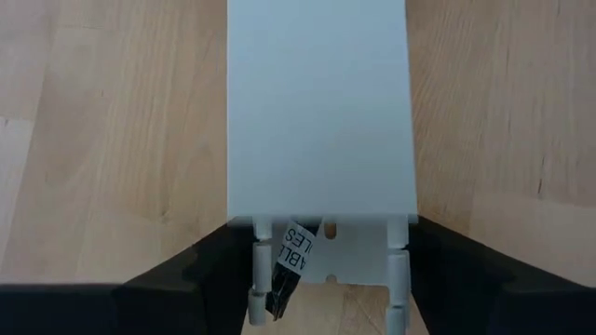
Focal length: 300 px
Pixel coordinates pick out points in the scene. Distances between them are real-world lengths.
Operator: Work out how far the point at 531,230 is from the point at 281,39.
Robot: Approximately 117 mm
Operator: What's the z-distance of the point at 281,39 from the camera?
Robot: Approximately 86 mm
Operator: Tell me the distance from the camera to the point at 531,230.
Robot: Approximately 116 mm
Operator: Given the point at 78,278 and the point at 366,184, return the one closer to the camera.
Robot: The point at 366,184
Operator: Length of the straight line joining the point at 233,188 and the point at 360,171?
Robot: Approximately 35 mm
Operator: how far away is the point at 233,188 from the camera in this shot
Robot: Approximately 84 mm
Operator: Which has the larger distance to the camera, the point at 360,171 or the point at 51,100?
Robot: The point at 51,100
